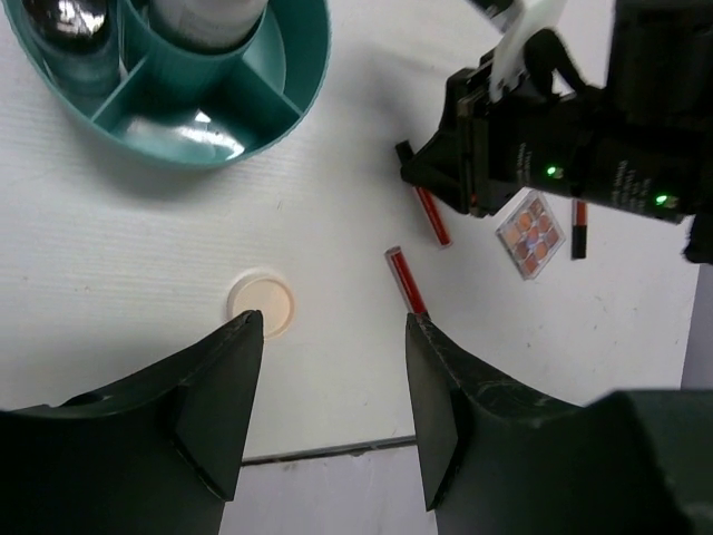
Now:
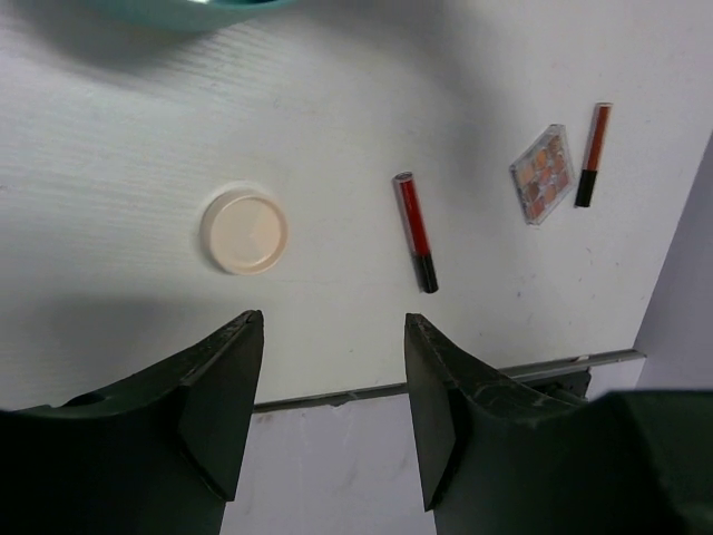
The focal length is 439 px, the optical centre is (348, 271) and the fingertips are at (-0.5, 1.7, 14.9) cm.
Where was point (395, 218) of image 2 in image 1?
[391, 285]
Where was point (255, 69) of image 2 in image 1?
[262, 184]
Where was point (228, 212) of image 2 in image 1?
[246, 291]
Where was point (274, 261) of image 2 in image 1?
[285, 328]
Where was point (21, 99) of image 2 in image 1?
[100, 227]
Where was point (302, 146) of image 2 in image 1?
[304, 236]
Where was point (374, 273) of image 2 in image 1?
[377, 333]
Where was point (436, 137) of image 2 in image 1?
[421, 217]
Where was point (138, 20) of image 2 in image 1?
[175, 166]
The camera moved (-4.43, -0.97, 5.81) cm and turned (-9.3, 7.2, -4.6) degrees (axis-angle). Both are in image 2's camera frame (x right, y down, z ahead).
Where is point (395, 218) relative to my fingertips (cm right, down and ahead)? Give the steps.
Same point in image 1: (391, 285)
Lens distortion: small
Corrected for the turn = (391, 285) rotated by (9.3, -7.2, 4.6) degrees = (337, 215)
Parallax in x = 337 − 395 = -58 px
Pixels from centre = 337 − 348 = -11 px
Depth = (focal length × move right − pixels from centre × move ahead) ÷ parallax = (439 × (-4.43) − (-11) × 5.81) ÷ (-58) = (-1944.77 − (-63.91)) ÷ (-58) = -1880.86 ÷ (-58) = 32.4 cm
Right of the camera = (x − centre x) × depth ÷ focal length = (395 − 348) × 32.4 ÷ 439 = 3.5 cm
Down from the camera = (y − centre y) × depth ÷ focal length = (218 − 271) × 32.4 ÷ 439 = -3.9 cm
Offset = (right, down, depth) − fingertips = (3.5, -3.9, 32.4) − (-0.5, 1.7, 14.9) = (4.0, -5.6, 17.5) cm
Between the fingers? no
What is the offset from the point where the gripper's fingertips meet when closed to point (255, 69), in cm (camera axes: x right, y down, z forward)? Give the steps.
Same point in image 1: (262, 184)
Lens distortion: small
Corrected for the turn = (262, 184) rotated by (9.3, -7.2, 4.6) degrees = (208, 93)
Parallax in x = 208 − 255 = -47 px
Pixels from centre = 208 − 348 = -140 px
Depth = (focal length × move right − pixels from centre × move ahead) ÷ parallax = (439 × (-4.43) − (-140) × 5.81) ÷ (-47) = (-1944.77 − (-813.4)) ÷ (-47) = -1131.37 ÷ (-47) = 24.1 cm
Right of the camera ≈ -5.1 cm
Down from the camera ≈ -11.2 cm
Offset = (right, down, depth) − fingertips = (-5.1, -11.2, 24.1) − (-0.5, 1.7, 14.9) = (-4.6, -12.9, 9.2) cm
Between the fingers? no
